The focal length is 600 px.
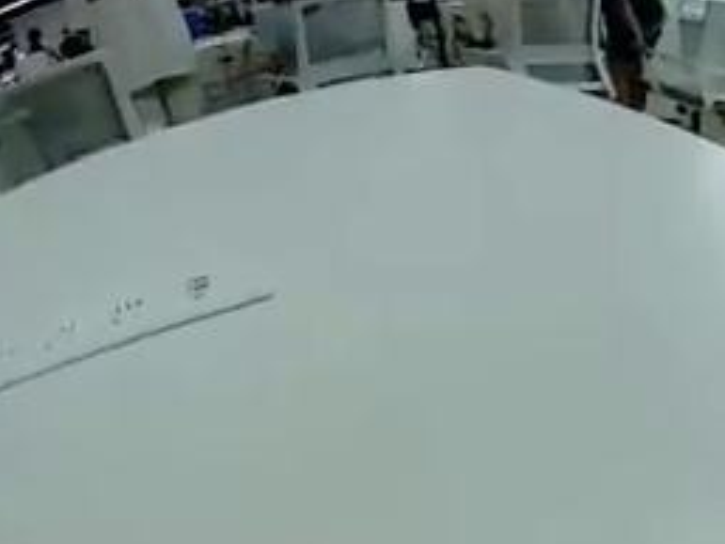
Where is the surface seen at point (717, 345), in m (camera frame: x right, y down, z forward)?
(0.158, 0.017, 0.232)

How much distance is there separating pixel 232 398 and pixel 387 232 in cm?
15.9

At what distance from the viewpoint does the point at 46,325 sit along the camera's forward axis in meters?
0.337

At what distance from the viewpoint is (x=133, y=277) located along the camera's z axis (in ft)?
1.208

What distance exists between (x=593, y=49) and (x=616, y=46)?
9.39 inches

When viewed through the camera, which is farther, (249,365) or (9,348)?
(9,348)

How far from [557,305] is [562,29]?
2.558 m

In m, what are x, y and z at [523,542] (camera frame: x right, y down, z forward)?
(0.050, 0.074, 0.157)

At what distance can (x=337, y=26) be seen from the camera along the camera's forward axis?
8.091 feet

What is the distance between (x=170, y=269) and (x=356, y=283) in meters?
0.132

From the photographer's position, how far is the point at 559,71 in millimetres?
2469

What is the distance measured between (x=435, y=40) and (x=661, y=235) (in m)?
3.292

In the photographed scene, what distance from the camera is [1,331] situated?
0.347 m

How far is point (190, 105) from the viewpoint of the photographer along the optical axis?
8.197 feet

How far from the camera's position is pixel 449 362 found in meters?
0.239

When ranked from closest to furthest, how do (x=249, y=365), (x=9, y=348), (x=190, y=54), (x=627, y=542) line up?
(x=627, y=542)
(x=249, y=365)
(x=9, y=348)
(x=190, y=54)

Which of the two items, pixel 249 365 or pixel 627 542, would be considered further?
pixel 249 365

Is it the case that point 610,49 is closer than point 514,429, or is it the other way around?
point 514,429

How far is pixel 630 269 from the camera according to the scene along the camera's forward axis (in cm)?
29.4

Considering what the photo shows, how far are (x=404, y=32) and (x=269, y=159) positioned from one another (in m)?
2.623

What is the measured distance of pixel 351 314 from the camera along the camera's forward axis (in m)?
0.282

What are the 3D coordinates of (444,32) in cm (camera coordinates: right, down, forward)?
(52.5, -142.3, 328.0)

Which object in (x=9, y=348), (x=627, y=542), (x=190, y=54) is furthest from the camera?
(x=190, y=54)
